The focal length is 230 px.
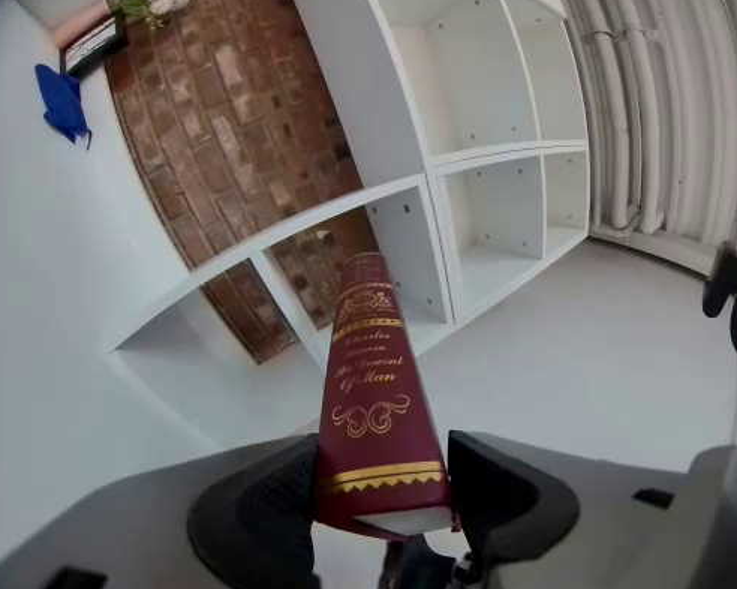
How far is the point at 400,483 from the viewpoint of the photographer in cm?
7.3

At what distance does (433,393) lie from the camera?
64.5 cm

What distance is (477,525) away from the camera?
0.049 m

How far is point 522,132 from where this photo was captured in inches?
15.72

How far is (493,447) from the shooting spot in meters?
0.052

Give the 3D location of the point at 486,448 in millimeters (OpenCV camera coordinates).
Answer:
(35, 46, 53)

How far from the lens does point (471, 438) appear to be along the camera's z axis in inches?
2.46

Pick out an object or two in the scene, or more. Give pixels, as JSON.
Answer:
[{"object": "brick wall", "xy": [234, 128]}, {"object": "shelf", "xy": [499, 152]}]

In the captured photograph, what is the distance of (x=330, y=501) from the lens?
0.073m

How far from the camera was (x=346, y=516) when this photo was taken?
0.195ft

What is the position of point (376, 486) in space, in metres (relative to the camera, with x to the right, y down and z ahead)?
(0.002, 0.079, 0.074)
